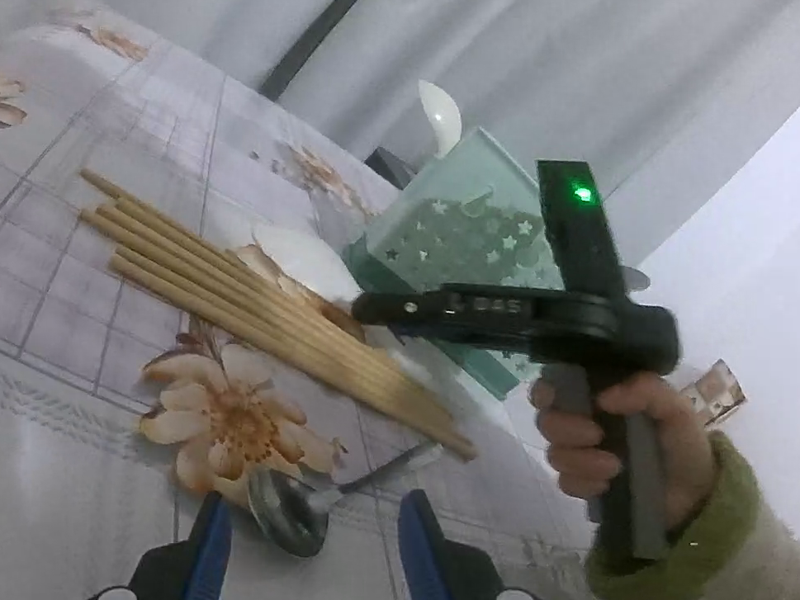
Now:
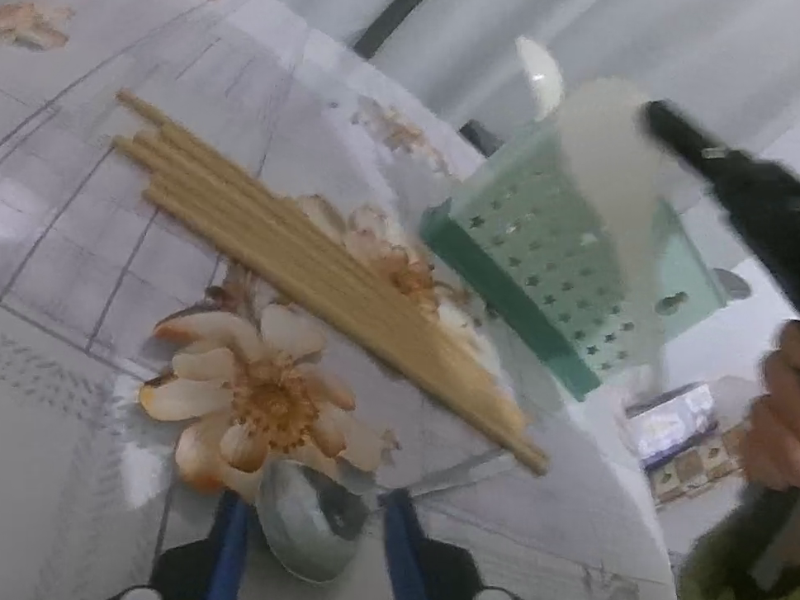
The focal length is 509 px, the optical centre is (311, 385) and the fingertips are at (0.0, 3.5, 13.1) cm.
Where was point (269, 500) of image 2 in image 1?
[252, 493]
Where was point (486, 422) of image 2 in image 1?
[417, 423]
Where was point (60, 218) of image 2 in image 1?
[52, 283]
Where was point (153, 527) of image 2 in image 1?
[168, 527]
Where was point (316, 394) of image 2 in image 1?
[274, 414]
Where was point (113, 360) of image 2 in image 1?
[115, 399]
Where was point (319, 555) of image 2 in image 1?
[299, 539]
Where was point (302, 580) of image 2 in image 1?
[290, 558]
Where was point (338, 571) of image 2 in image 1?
[316, 550]
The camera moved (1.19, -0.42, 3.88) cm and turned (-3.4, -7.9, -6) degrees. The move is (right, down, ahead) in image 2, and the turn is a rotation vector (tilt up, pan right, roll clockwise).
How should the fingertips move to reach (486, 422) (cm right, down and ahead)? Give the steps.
Same point in image 1: (417, 423)
Lens distortion: too large to triangulate
Estimated depth ≈ 23.7 cm
Right of the camera ≈ 8.5 cm
Down from the camera ≈ 1.8 cm
Offset = (right, down, depth) − fingertips = (8.5, 1.8, 23.7) − (0.0, 3.5, 13.1) = (8.5, -1.7, 10.6) cm
Would the fingertips close on that exact spot? no
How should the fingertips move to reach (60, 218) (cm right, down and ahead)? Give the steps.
Same point in image 1: (52, 283)
Lens distortion: noticeable, but triangulation still works here
Without the rotation = (52, 283) rotated by (3.4, 7.9, 6) degrees = (145, 236)
Disparity in x = 145 − 60 = 85 px
Pixels from centre = 145 − 311 = -166 px
Depth = (focal length × move right − pixels from centre × move ahead) ÷ disparity = (509 × 1.19 − (-166) × 3.88) ÷ 85 = (605.71 − (-644.08)) ÷ 85 = 1249.79 ÷ 85 = 14.7 cm
Right of the camera ≈ -8.3 cm
Down from the camera ≈ -5.5 cm
Offset = (right, down, depth) − fingertips = (-8.3, -5.5, 14.7) − (0.0, 3.5, 13.1) = (-8.3, -9.0, 1.6) cm
Would the fingertips close on that exact spot? no
